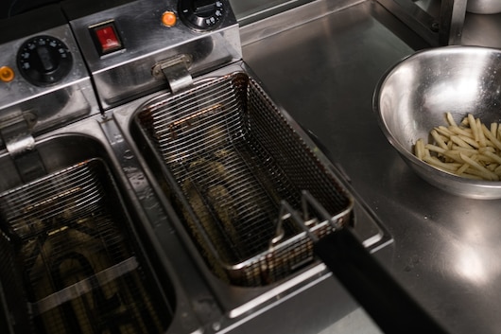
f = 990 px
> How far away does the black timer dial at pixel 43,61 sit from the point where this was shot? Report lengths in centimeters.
roughly 105.4 cm
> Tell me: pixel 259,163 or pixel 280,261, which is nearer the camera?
pixel 280,261
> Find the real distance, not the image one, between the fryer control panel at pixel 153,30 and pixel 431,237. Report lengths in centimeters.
roughly 38.3 cm
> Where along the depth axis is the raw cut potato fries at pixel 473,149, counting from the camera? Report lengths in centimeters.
roughly 114.9 cm
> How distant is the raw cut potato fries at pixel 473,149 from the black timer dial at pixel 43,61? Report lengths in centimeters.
roughly 49.3 cm
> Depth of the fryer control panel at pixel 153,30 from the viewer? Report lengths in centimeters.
roughly 110.3 cm
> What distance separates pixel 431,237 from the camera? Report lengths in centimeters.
roughly 108.4 cm
